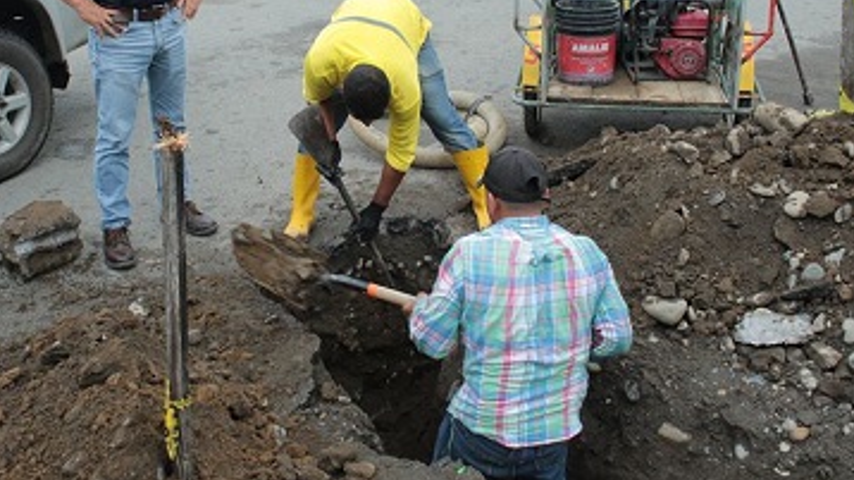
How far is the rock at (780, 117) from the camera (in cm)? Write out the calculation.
Opposite edges: (753, 108), (806, 125)
Real span ≈ 28.0 cm
Apparent span = √((806 - 753)² + (125 - 108)²) = 56 px
Focal length ≈ 1070 px
Depth = focal length · real span / apparent span = 1070 · 28.0 / 56 = 535.0 cm
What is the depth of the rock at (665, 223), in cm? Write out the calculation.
Opposite edges: (651, 225), (686, 225)
Real span ≈ 15.6 cm
Apparent span = 686 - 651 = 35 px
Depth = focal length · real span / apparent span = 1070 · 15.6 / 35 = 476.9 cm
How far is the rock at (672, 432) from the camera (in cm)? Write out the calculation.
Opposite edges: (659, 426), (688, 442)
Real span ≈ 13.2 cm
Apparent span = √((688 - 659)² + (442 - 426)²) = 33 px
Depth = focal length · real span / apparent span = 1070 · 13.2 / 33 = 428.0 cm
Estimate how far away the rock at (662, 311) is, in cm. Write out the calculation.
Opposite edges: (641, 305), (688, 310)
Real span ≈ 20.1 cm
Apparent span = √((688 - 641)² + (310 - 305)²) = 47 px
Depth = focal length · real span / apparent span = 1070 · 20.1 / 47 = 457.6 cm
